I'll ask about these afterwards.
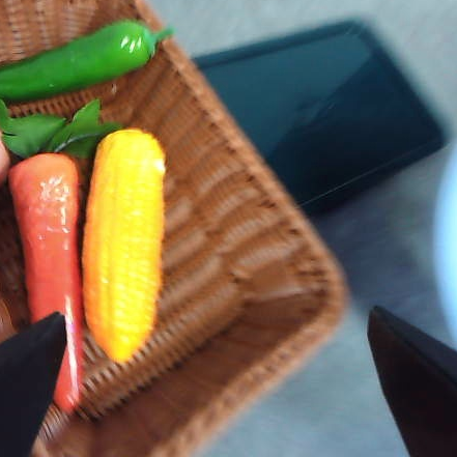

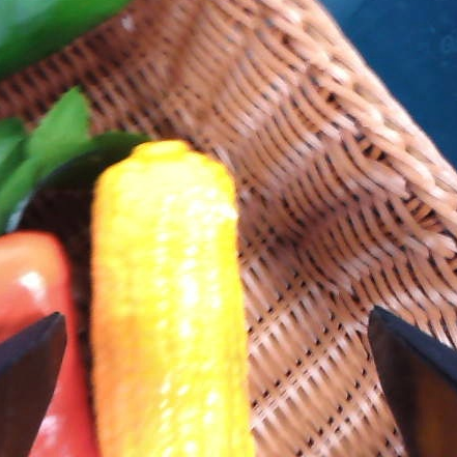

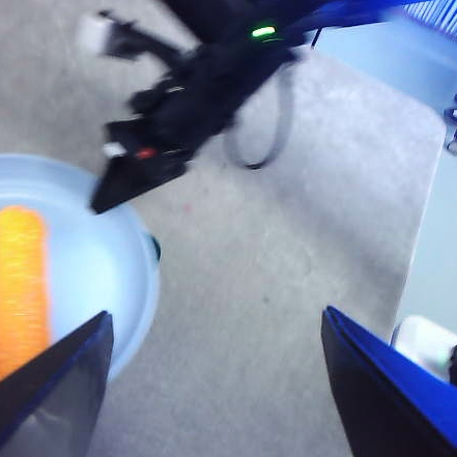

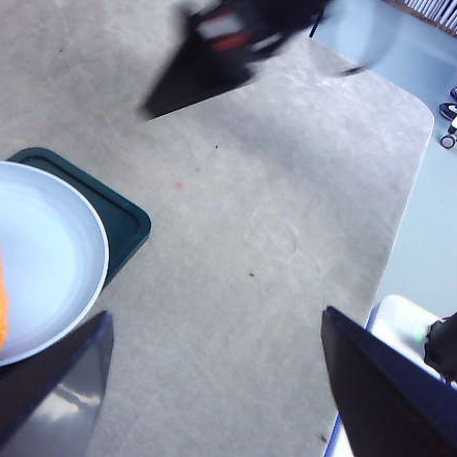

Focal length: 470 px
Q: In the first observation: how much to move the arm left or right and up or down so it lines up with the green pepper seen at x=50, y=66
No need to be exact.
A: 11 centimeters left, 5 centimeters up
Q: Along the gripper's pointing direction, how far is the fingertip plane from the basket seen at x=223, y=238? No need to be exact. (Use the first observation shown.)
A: 19 centimeters
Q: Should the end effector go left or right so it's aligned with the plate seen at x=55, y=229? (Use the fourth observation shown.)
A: left
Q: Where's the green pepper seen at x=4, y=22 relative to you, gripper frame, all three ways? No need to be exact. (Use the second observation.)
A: 7 centimeters left, 7 centimeters up, 6 centimeters forward
